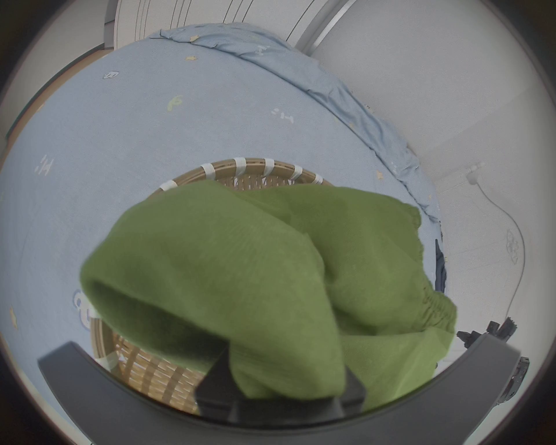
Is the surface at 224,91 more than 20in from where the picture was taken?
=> No.
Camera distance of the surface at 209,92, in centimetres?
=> Approximately 20.5cm.
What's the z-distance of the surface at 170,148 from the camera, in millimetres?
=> Approximately 149mm.
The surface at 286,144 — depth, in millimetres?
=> Approximately 238mm.
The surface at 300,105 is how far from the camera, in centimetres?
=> Approximately 31.7cm.
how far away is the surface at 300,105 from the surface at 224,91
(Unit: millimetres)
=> Approximately 191mm.
